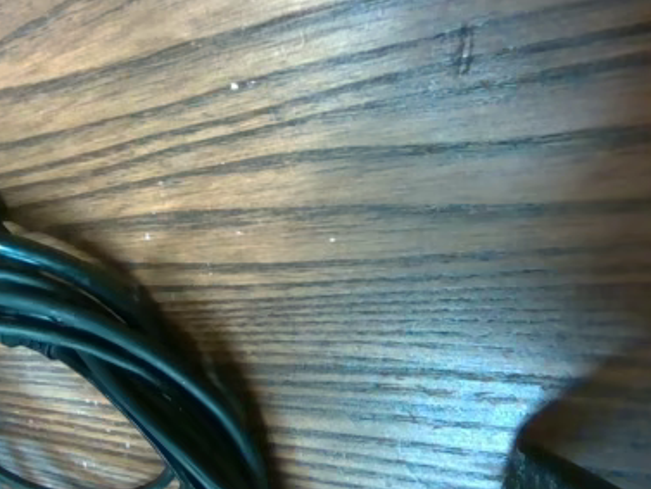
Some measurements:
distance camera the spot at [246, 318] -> It's roughly 113 mm from the lens.
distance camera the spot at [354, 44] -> It's roughly 88 mm from the lens.
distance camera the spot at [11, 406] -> It's roughly 158 mm from the lens.
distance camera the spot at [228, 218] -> It's roughly 106 mm from the lens.
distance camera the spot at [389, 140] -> It's roughly 91 mm from the lens.
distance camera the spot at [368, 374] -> It's roughly 107 mm from the lens.
